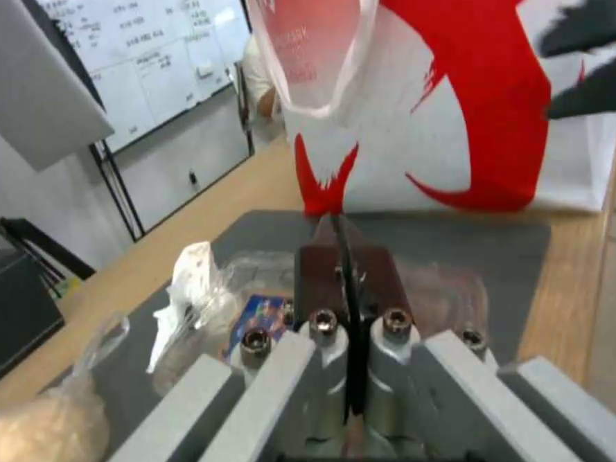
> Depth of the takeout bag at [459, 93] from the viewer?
About 23.7 centimeters
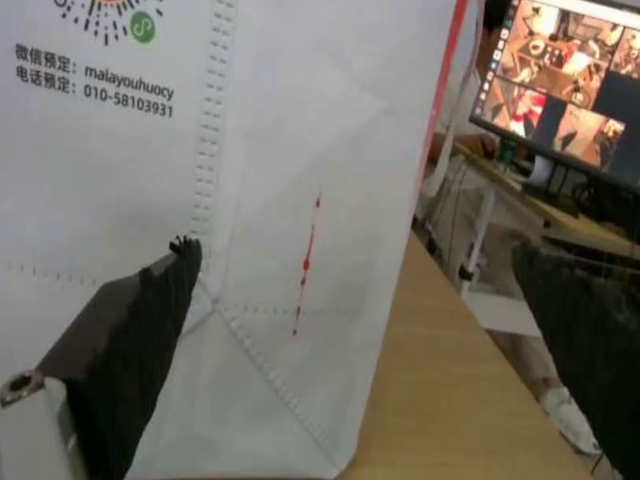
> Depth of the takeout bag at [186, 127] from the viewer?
About 17.1 centimeters
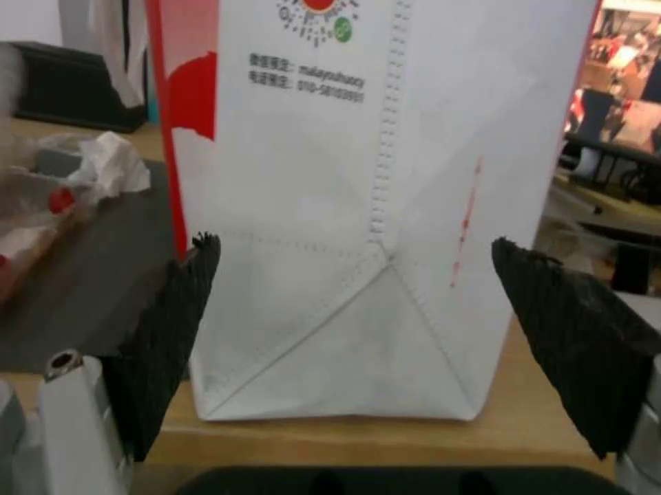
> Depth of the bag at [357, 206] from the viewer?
About 18.7 centimeters
